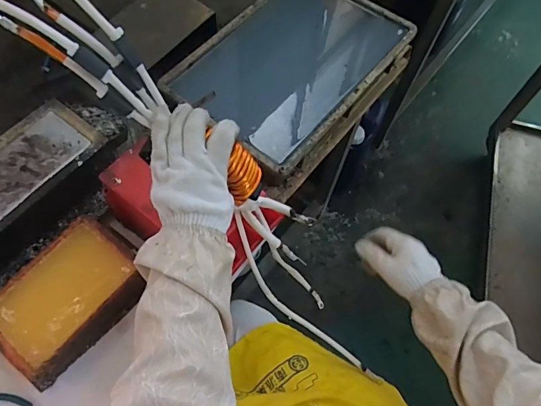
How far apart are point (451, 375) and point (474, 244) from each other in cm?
105.4

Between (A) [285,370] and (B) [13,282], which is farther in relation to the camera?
(A) [285,370]

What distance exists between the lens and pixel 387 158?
1.699 m

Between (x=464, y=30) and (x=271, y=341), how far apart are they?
1813 millimetres

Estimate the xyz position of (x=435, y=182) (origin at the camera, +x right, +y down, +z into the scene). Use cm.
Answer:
(63.6, -7.8, 164.7)

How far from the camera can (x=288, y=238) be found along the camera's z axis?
1.471 metres

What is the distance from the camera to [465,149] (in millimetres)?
1698

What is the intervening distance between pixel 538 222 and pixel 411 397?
2.439ft

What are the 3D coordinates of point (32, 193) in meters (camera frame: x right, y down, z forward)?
(-0.353, -0.015, 0.585)

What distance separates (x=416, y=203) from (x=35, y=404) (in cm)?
141.1

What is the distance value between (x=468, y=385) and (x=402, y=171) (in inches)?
50.76

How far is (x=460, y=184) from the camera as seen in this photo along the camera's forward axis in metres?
1.590

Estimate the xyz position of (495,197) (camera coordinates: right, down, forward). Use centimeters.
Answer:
(77.8, -1.7, 148.5)

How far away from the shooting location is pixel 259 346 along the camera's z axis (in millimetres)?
646

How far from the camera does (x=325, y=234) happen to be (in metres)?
1.541

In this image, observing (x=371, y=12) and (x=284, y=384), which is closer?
(x=284, y=384)

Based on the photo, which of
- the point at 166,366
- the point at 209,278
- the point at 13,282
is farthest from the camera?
the point at 13,282

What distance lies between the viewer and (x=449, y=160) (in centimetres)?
167.6

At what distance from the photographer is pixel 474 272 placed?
1.366 m

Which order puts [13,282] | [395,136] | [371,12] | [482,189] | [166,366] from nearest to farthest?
[166,366]
[13,282]
[371,12]
[482,189]
[395,136]

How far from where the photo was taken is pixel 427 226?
153.9 centimetres

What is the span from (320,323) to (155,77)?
1076 mm
